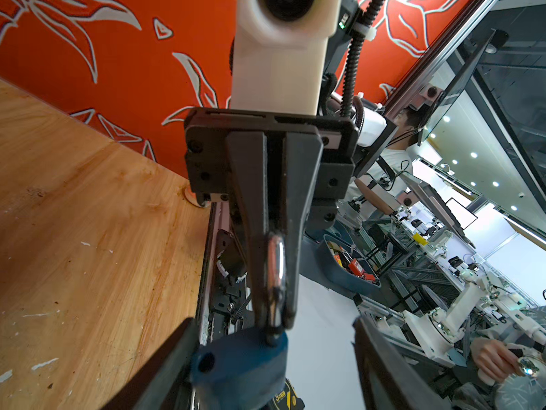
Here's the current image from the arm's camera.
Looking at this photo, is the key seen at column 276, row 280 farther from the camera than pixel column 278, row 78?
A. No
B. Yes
A. No
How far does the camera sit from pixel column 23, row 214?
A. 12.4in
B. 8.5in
A. 12.4in
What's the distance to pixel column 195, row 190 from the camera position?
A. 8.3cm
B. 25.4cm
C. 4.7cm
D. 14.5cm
D. 14.5cm
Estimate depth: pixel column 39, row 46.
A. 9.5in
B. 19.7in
B. 19.7in
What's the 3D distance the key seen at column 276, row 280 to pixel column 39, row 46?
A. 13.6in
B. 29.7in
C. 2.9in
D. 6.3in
B. 29.7in
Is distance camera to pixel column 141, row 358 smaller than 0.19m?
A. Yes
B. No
B. No
